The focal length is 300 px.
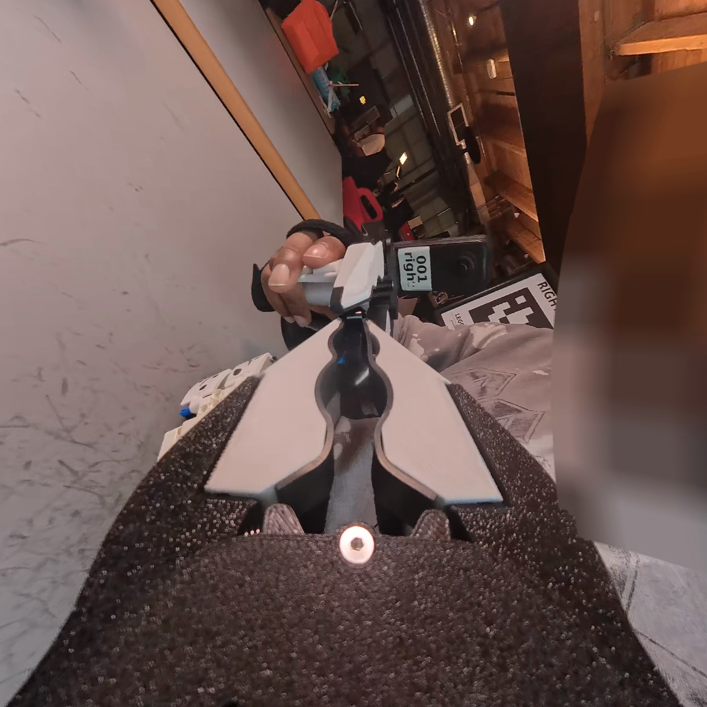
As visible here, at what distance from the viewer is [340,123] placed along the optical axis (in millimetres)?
2997

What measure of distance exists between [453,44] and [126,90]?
260.46 inches

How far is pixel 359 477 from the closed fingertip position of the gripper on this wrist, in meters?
0.219

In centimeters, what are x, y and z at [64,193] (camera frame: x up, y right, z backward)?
(10.6, -19.1, -19.6)

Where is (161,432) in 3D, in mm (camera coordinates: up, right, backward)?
(-50, -122, -188)

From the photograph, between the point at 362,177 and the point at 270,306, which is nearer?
the point at 270,306

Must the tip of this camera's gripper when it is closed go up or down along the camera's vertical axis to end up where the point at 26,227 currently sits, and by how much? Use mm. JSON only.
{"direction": "up", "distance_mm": 58}

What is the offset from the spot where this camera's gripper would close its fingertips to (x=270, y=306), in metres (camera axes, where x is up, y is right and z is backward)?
(0.026, -0.072, -0.104)

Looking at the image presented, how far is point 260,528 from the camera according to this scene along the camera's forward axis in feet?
0.201

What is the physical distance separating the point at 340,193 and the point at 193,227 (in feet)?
2.590

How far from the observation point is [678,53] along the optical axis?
2479 mm

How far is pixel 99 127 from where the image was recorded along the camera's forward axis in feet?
0.808

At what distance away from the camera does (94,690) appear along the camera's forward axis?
0.037 m

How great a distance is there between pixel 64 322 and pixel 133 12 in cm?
46.1

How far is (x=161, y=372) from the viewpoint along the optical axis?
0.670 feet

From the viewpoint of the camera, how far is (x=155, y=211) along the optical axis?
0.261m

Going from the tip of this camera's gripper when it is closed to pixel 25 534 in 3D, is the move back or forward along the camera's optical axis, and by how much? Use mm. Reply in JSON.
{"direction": "back", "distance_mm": 30}

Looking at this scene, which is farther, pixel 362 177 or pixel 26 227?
pixel 362 177

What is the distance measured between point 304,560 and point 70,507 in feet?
0.510

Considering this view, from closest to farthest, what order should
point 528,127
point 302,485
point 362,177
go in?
point 302,485, point 362,177, point 528,127

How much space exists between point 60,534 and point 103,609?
0.424 feet

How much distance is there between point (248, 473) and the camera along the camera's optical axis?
2.65 inches

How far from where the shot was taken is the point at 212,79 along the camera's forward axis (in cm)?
47.3

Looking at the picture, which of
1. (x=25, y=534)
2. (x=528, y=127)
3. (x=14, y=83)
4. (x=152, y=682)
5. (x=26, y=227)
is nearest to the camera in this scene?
(x=152, y=682)

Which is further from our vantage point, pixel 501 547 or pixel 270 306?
pixel 270 306

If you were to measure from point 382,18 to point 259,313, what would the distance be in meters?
6.114

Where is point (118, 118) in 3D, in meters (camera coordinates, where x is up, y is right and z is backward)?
(0.213, -0.213, -0.269)
